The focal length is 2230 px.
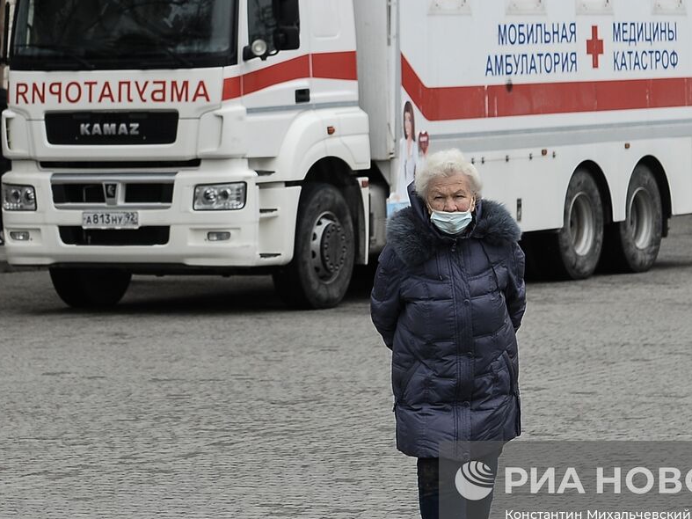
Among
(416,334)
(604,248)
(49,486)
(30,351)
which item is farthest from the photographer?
(604,248)

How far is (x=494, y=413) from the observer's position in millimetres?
6804

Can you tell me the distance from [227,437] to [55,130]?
6656 mm

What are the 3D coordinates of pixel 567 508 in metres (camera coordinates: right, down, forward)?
(0.87, 0.97, 8.71)

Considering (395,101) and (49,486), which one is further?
(395,101)

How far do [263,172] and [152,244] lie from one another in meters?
1.00

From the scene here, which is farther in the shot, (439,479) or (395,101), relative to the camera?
(395,101)

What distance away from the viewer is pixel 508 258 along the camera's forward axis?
693 cm

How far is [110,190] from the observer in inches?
667

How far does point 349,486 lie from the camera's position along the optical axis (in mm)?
9290

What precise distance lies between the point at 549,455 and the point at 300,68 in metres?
7.26

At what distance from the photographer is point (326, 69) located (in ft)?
56.2

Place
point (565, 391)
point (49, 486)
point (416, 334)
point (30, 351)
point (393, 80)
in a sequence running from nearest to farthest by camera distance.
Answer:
point (416, 334)
point (49, 486)
point (565, 391)
point (30, 351)
point (393, 80)

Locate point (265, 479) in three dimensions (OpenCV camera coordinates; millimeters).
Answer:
(-345, 941, 9555)

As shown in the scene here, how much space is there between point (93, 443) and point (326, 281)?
688cm

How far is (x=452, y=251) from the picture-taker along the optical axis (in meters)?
6.88

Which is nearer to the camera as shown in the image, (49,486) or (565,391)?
(49,486)

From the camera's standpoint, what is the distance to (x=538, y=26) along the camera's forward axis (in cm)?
1914

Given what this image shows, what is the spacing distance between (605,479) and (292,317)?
7749 millimetres

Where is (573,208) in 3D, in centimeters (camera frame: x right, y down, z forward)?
(205, -45, 1994)

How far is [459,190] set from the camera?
681 centimetres

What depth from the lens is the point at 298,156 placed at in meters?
16.8

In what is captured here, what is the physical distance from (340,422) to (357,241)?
669cm
